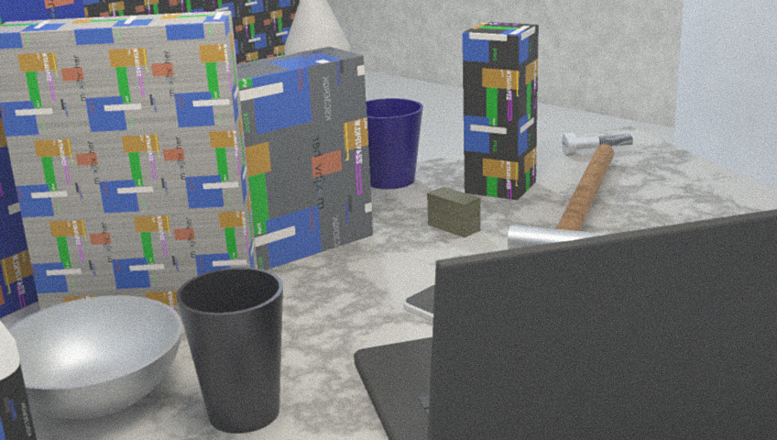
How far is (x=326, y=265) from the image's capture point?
3.348 feet

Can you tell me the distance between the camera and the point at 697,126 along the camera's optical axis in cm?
141.8

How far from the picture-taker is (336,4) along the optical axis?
5.35 m

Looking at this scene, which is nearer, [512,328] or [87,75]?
[512,328]

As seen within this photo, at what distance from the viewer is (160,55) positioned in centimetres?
81.5

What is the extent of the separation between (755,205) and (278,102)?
0.56m

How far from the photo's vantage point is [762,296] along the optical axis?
1.966 feet

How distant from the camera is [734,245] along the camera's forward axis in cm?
56.8

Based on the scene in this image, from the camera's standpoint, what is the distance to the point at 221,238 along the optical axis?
88.0cm

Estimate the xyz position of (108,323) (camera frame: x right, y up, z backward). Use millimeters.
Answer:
(-245, -90, -852)

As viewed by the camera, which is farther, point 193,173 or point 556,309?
point 193,173

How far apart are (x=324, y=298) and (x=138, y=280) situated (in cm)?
17.8

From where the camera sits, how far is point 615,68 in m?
4.26

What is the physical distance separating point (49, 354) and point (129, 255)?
0.369ft

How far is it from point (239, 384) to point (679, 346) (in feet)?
1.04

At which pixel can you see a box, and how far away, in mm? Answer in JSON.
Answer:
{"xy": [306, 152], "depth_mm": 1003}

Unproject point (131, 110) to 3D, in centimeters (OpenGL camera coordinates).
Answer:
(-22.0, 9.4, -83.2)

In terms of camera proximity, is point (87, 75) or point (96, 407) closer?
point (96, 407)
